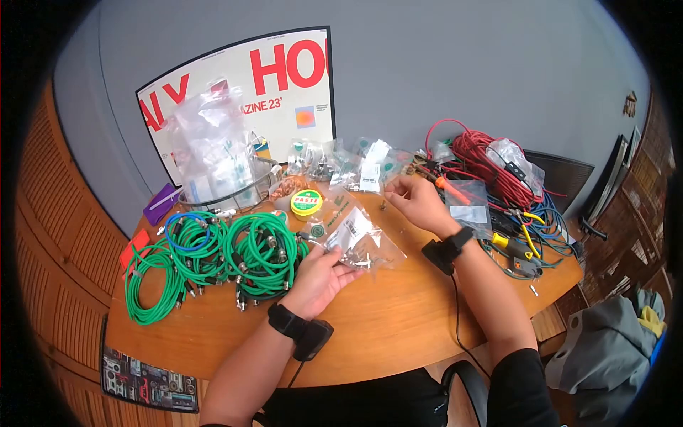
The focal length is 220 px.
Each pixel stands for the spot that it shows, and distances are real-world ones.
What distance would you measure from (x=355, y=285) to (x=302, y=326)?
0.14 meters

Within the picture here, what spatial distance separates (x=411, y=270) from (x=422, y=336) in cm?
13.5

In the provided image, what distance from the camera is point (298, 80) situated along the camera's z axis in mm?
455

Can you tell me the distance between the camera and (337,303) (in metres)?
0.37

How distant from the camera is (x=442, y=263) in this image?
350mm

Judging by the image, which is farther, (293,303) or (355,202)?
(355,202)

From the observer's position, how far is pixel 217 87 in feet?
1.28

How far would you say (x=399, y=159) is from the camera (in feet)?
1.95

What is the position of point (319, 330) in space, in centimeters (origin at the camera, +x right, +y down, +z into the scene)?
(-4.2, 14.7, 27.3)

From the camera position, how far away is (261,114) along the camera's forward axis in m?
0.50

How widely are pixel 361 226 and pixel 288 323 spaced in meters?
0.19

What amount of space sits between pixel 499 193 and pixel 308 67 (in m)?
0.58

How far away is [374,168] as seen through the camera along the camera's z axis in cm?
57.4

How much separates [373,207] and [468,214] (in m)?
0.24

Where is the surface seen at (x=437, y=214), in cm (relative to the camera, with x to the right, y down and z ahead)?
(14.4, -1.5, 33.8)

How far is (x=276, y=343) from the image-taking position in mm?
260

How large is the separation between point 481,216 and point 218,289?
61.3 centimetres

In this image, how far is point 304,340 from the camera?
274 millimetres

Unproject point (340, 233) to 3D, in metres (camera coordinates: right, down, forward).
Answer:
(-0.016, 0.017, 0.385)
